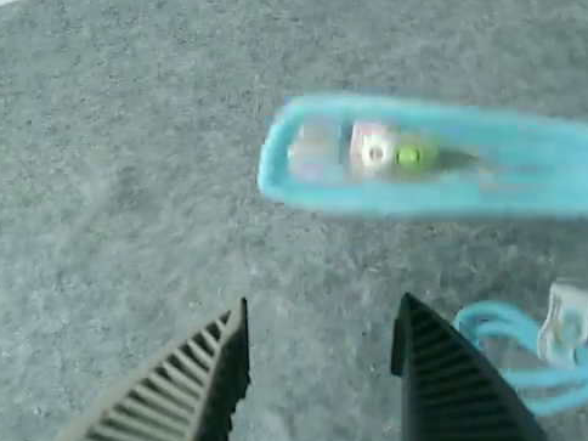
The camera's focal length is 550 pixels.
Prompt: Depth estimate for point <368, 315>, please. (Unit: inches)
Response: Roughly 10.3 inches.

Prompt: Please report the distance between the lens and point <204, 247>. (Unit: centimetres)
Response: It's about 27.8 centimetres away.

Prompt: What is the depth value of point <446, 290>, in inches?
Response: Approximately 10.3 inches.

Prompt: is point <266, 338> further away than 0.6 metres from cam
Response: No.

